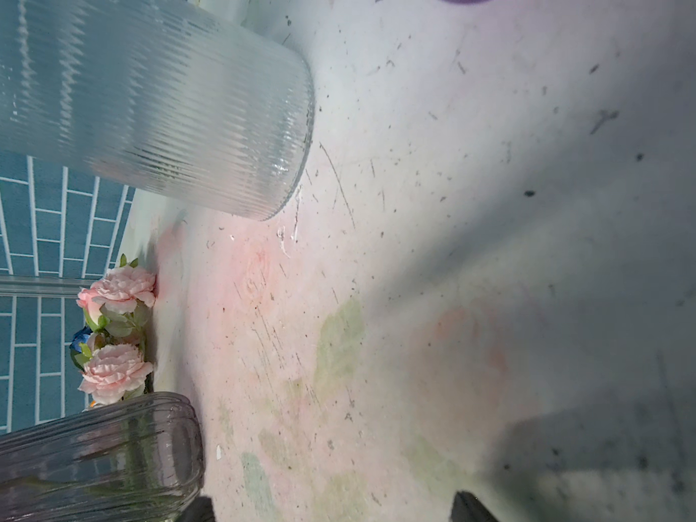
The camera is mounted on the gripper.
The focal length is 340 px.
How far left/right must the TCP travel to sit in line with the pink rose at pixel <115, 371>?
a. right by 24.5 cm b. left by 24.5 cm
b.
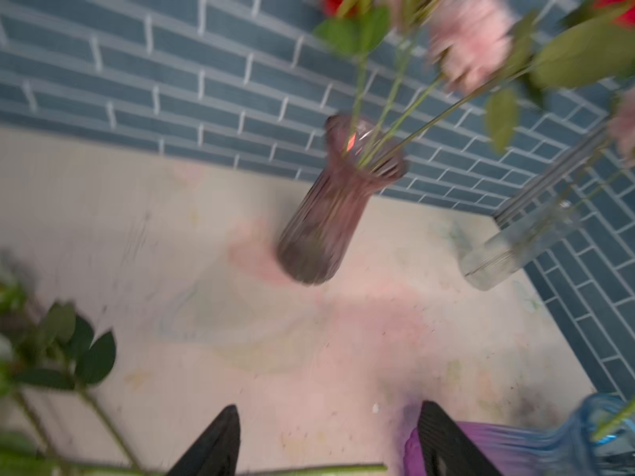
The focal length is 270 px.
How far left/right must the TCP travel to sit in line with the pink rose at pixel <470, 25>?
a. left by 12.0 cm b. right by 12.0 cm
b.
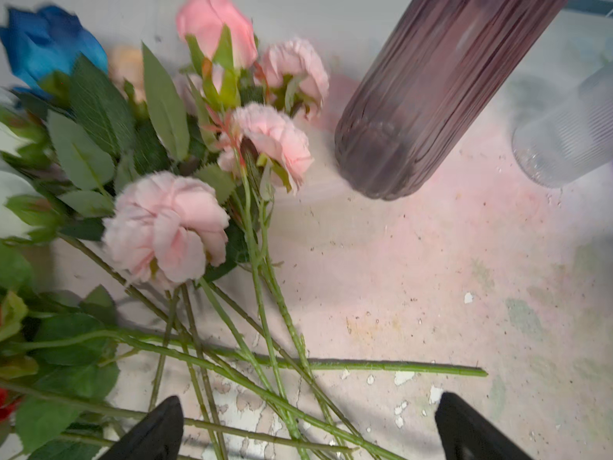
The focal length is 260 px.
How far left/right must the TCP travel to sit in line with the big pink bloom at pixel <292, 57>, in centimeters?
left by 1.6 cm
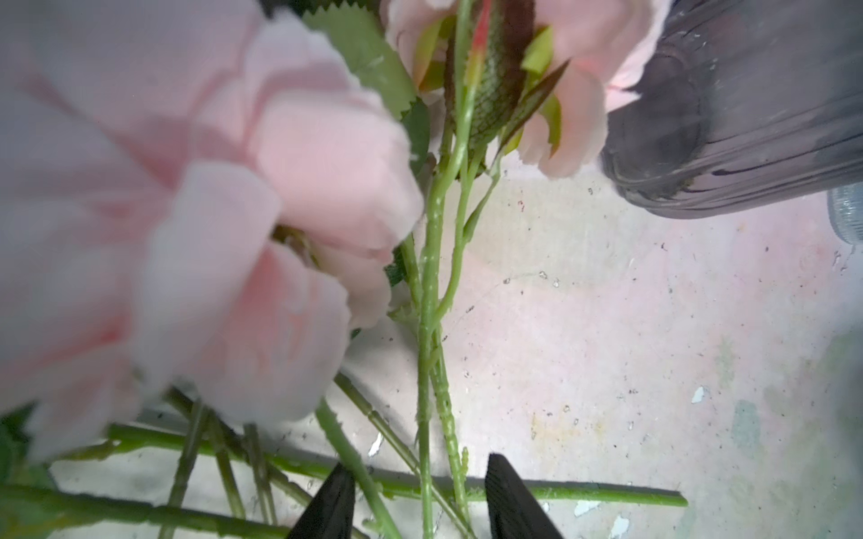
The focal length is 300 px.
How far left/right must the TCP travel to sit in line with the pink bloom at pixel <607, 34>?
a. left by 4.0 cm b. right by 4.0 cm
b.
